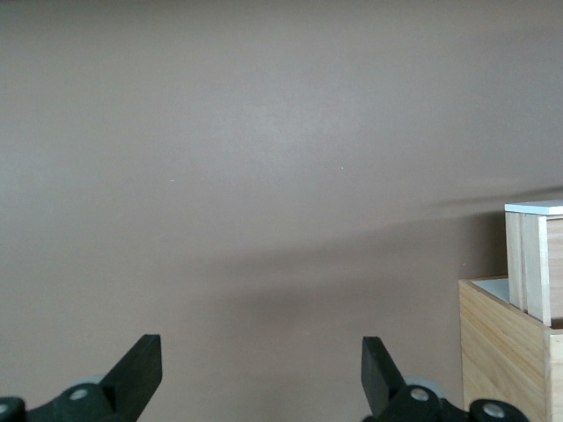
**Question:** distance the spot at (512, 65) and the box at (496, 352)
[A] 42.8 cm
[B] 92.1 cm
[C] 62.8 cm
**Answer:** A

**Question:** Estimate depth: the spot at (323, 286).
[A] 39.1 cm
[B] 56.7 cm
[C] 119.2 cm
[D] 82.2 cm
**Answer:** B

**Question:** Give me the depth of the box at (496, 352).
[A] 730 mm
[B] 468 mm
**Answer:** B

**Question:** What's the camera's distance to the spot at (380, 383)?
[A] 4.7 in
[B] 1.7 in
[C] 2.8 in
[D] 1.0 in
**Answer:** A

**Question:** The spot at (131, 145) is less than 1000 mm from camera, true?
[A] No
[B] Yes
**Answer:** B

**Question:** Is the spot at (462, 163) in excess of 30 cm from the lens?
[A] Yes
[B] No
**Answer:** A

